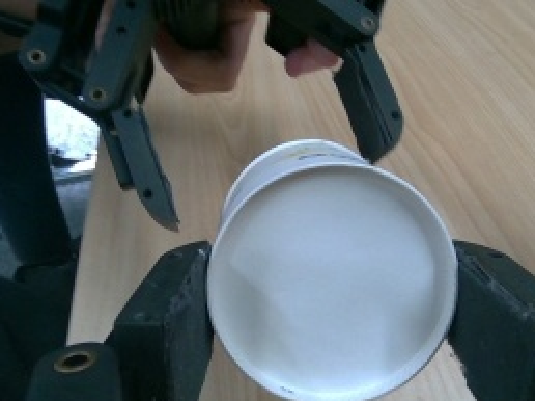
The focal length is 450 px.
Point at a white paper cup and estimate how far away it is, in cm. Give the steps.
Position in the image: (334, 264)
Edges: (291, 400), (370, 165)
Span in pixels = √((370 - 291)² + (400 - 165)²) = 248 px
Actual span ≈ 4.8 cm
Depth = focal length × actual span / span in pixels = 450 × 4.8 / 248 = 8.7 cm
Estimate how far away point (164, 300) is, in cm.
7.3
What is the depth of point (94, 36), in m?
0.157
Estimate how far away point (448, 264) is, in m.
0.087
